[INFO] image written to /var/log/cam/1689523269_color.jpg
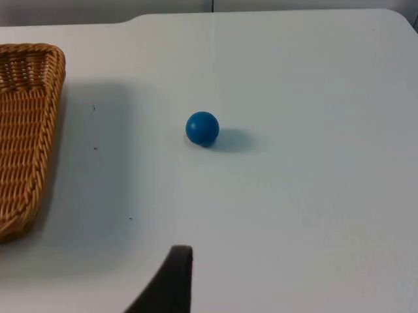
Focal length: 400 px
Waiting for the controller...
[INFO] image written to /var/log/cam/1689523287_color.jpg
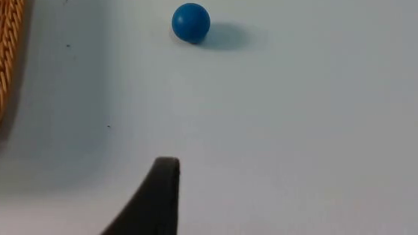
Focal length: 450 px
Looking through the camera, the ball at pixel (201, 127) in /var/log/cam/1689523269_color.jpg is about 467 millimeters away.
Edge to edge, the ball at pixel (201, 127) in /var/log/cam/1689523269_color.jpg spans 40 millimeters.
